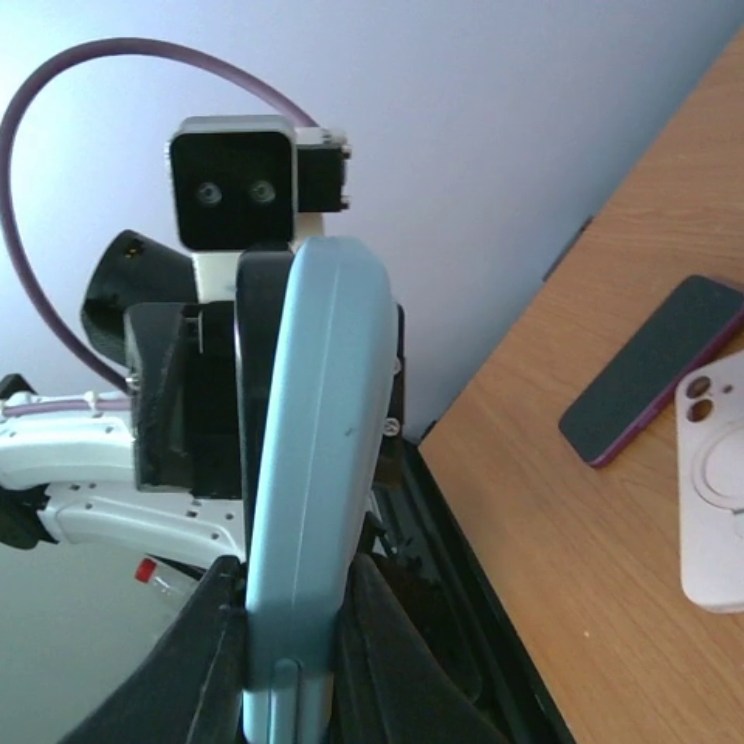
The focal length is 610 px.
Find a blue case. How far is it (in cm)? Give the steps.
Position in the image: (309, 465)
Endpoints: (258, 483), (367, 500)
Size in the image = sqrt((367 - 258)^2 + (500 - 483)^2) = 110 px
Real size: about 1.3 cm
Depth = focal length * real size / size in the image = 610 * 1.3 / 110 = 7.2 cm
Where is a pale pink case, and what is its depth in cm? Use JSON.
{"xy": [735, 496], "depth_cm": 30.6}
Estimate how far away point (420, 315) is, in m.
0.733
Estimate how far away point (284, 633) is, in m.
0.077
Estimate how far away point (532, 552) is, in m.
0.432
